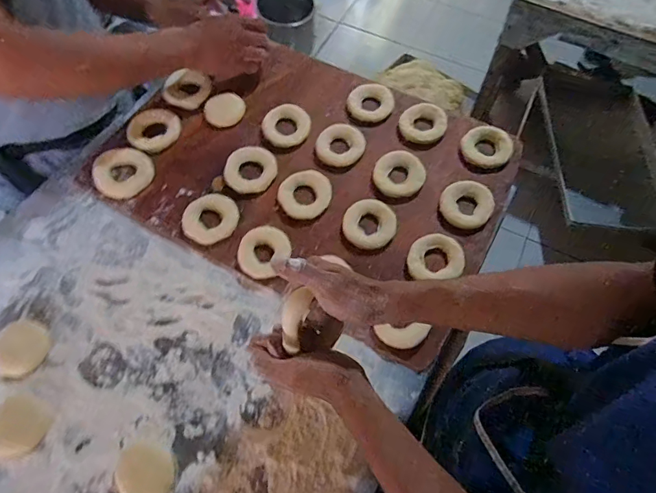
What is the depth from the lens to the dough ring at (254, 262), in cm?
59.0
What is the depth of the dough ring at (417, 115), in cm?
68.4
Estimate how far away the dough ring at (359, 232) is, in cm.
60.4
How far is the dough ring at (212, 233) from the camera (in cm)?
61.0
